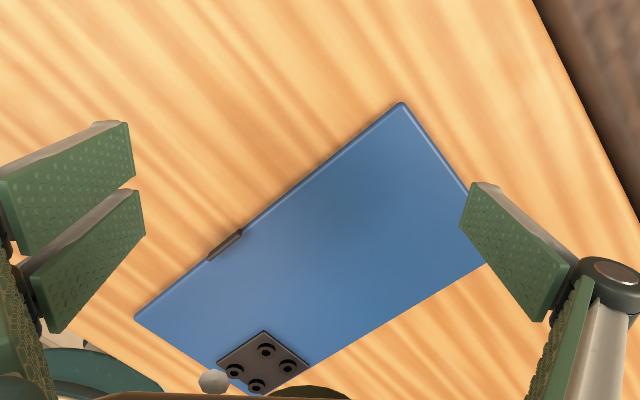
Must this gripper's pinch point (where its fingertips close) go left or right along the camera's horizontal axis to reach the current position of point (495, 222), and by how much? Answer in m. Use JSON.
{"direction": "right", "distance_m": 0.084}

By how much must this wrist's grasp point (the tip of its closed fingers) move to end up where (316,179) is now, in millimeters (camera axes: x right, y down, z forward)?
(5, -11, 64)

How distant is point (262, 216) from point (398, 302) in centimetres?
13.6

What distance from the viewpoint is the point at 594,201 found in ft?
0.857

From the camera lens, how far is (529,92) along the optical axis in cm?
22.4

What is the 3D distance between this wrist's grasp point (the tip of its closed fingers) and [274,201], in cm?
8.4

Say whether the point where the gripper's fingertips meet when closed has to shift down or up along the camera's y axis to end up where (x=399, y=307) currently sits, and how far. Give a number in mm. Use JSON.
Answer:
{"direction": "down", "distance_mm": 94}

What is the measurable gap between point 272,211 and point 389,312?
0.136 meters

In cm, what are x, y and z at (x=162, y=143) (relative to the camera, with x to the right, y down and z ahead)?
(-10.6, -3.8, 23.4)

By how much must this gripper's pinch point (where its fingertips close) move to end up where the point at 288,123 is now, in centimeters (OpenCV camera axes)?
(-1.3, -4.7, 5.4)

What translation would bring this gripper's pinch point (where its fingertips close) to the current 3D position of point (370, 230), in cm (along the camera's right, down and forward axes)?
(4.5, 2.6, 8.3)

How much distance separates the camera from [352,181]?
241 millimetres

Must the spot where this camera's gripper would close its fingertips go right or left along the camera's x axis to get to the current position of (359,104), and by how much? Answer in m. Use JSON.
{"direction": "right", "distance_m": 0.033}

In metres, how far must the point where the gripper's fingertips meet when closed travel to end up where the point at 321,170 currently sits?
0.064

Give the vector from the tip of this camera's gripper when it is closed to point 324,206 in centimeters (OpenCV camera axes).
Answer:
(1.1, 0.8, 7.3)

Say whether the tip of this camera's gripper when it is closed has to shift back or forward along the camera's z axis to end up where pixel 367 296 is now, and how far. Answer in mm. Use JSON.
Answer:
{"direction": "forward", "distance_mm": 112}

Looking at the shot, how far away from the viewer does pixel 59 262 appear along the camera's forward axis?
12.1 centimetres

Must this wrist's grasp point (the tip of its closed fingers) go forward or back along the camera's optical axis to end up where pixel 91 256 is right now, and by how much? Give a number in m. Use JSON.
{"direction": "back", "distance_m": 0.038}

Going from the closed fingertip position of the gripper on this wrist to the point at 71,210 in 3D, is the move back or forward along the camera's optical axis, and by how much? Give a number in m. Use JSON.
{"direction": "back", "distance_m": 0.052}

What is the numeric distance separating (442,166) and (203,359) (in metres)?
0.266
